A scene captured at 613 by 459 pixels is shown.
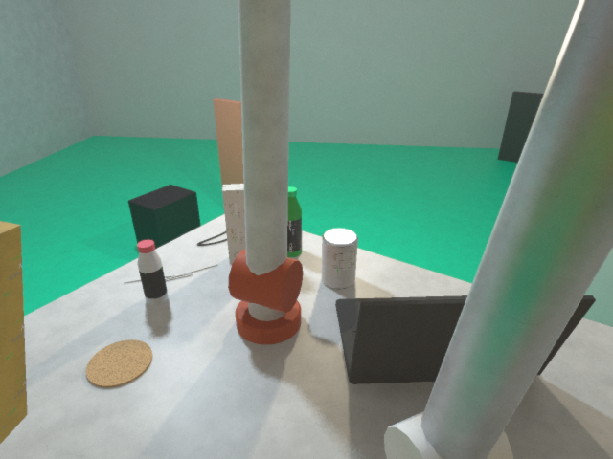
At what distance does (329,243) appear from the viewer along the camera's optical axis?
81.4cm

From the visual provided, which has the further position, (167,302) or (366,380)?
(167,302)

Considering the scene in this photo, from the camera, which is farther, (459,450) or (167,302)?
(167,302)

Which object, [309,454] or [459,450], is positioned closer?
[459,450]

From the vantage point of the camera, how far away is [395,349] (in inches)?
22.61

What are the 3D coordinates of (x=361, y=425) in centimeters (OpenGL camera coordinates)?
(7.8, -27.6, -57.2)

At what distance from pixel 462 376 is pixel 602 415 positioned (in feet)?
1.424

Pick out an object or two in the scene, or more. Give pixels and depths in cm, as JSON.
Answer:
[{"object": "bottle", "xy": [294, 225], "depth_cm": 93.2}, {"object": "coaster", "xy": [119, 363], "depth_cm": 66.7}, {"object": "can", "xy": [339, 258], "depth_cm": 81.9}]

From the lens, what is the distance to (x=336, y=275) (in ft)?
2.752

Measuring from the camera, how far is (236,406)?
0.598 metres

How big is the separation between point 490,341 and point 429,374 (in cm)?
37.2

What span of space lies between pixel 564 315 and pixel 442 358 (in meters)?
0.362

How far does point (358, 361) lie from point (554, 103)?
46.2cm

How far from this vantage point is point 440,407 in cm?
35.3

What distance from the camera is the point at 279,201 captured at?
630 mm

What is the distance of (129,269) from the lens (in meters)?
0.925

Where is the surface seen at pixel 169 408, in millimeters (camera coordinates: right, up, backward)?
(-201, -263, -595)

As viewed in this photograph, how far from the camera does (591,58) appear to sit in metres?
0.190
